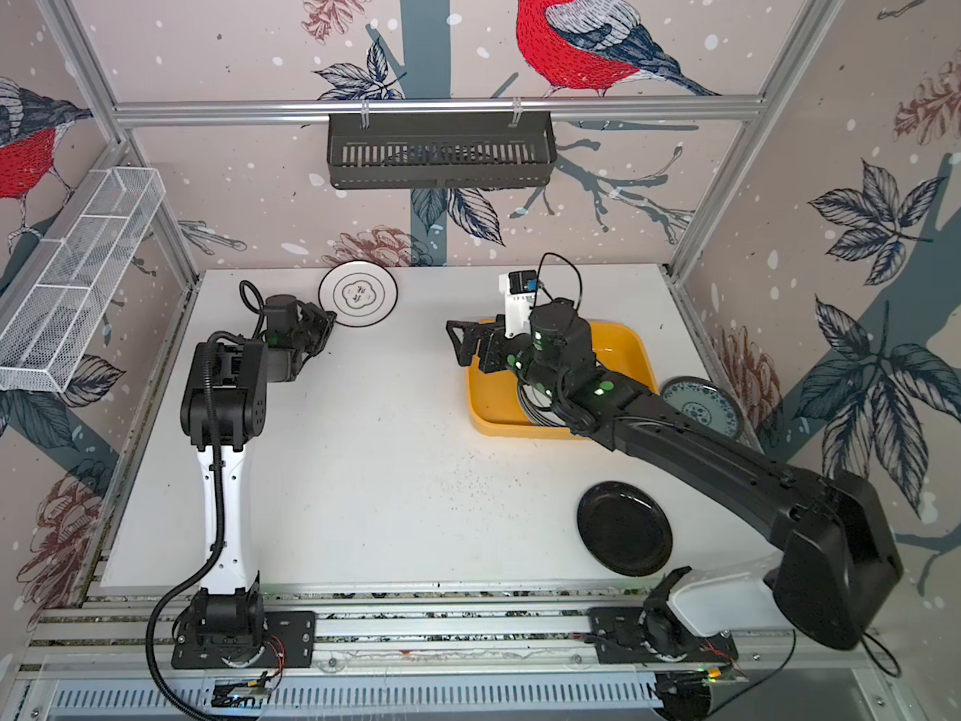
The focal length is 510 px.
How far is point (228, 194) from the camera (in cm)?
110.4
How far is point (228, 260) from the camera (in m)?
1.24
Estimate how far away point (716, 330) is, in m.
1.11
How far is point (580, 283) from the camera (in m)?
0.55
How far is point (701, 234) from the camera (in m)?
1.17
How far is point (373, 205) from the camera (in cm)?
114.3
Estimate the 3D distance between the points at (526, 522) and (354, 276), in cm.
63.7
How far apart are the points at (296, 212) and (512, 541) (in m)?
0.79
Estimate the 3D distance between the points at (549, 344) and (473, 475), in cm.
39.9
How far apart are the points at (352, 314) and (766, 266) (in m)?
0.81
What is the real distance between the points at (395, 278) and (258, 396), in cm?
58.0
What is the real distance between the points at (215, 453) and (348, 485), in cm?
32.5
